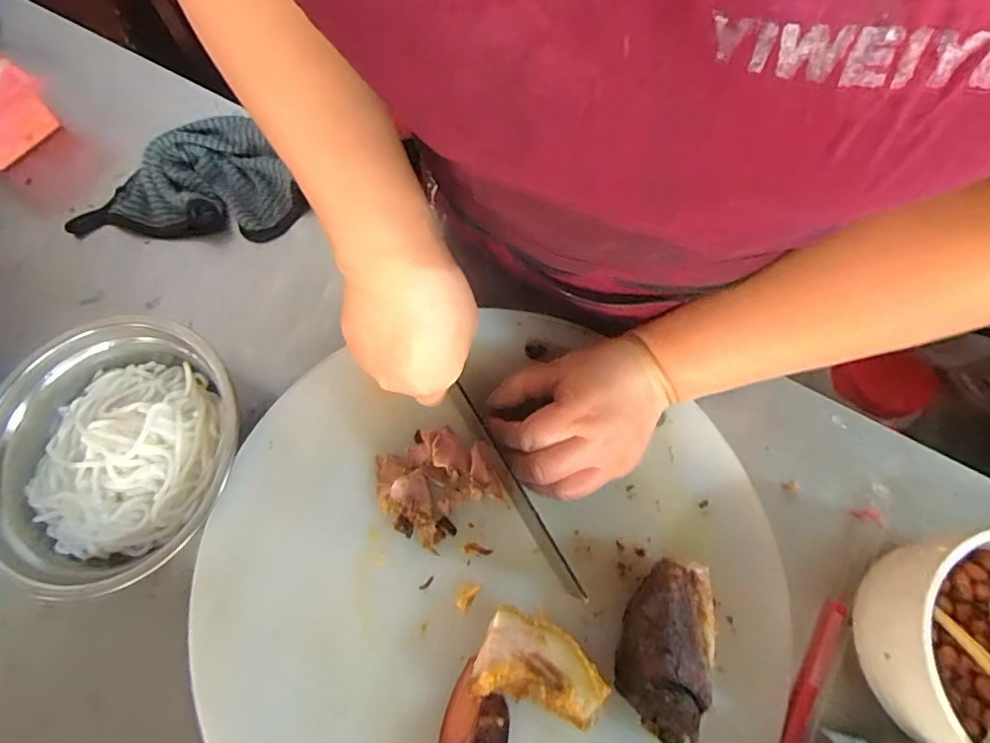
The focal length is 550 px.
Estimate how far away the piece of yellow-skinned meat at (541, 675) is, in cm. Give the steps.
Opposite edges: (479, 647), (611, 691)
Actual size ~ 8.3 cm
Size in pixels = sqrt((611 - 479)**2 + (691 - 647)**2) = 139 px
Distance from the camera = focal length * actual size / size in pixels = 550 * 8.3 / 139 = 32.8 cm
